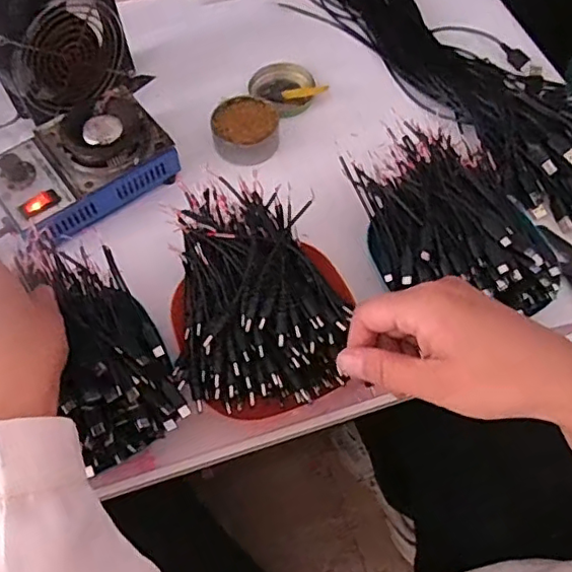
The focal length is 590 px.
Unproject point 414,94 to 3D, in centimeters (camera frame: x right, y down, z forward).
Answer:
(12.9, -19.2, 59.4)

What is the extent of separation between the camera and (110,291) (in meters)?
0.46

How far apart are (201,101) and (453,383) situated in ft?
1.37

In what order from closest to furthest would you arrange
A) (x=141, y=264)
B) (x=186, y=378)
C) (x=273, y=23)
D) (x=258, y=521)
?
(x=186, y=378) < (x=141, y=264) < (x=273, y=23) < (x=258, y=521)

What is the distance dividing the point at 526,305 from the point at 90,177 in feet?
1.21

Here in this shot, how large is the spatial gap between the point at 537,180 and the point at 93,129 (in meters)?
0.39

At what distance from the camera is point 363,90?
0.60 m

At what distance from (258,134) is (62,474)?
352 mm

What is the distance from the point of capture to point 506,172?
53.1 cm

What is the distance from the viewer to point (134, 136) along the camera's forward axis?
0.52 meters

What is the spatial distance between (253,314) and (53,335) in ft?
0.42

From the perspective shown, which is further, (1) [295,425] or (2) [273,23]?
(2) [273,23]

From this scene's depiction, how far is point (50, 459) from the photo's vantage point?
296mm

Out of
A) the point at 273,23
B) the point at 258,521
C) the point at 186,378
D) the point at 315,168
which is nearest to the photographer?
the point at 186,378

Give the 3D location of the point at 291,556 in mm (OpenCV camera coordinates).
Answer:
(9, 414, 904)

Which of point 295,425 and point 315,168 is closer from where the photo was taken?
point 295,425

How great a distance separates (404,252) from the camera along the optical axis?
459 mm

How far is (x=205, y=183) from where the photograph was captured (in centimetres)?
47.4

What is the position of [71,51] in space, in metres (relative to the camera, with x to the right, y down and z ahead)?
(-0.198, -0.217, 0.545)

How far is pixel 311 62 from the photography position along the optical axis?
62.4 cm

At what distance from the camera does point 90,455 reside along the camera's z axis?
39.3 cm

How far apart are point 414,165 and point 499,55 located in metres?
0.24

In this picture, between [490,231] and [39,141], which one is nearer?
[490,231]
